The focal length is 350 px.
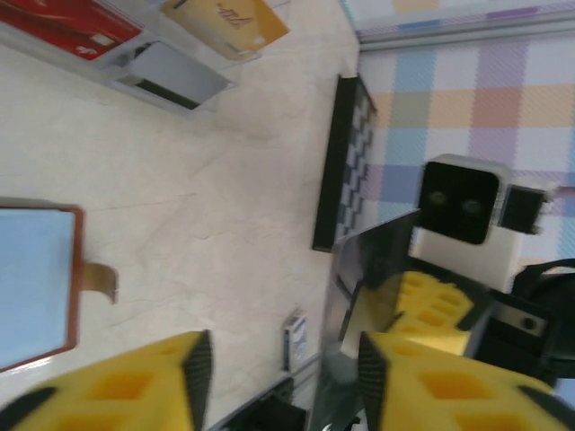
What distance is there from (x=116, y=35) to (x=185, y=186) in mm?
155

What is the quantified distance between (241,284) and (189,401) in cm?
38.9

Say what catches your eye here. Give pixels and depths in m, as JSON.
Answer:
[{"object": "grey card", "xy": [165, 76], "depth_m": 0.276}, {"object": "red card", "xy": [63, 22], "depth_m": 0.207}, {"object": "orange card", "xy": [229, 16], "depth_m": 0.264}]

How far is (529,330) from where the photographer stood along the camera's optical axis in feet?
0.590

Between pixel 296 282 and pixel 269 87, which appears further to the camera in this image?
pixel 296 282

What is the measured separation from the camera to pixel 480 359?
0.186m

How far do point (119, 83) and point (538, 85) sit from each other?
31.60 inches

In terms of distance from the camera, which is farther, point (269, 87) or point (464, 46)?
point (464, 46)

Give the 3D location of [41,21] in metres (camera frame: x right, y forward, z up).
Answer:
(-0.140, 0.203, 0.114)

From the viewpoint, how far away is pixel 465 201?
184mm

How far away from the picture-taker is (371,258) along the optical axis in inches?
4.25

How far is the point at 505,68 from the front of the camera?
2.433 feet

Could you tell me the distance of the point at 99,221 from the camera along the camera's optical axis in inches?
10.73

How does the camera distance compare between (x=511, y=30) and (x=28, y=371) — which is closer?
(x=28, y=371)

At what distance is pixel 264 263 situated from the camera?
0.517m

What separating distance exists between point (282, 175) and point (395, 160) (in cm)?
39.4

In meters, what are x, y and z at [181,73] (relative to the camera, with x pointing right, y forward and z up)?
(-0.081, 0.280, 0.114)

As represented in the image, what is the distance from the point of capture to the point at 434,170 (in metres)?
0.190
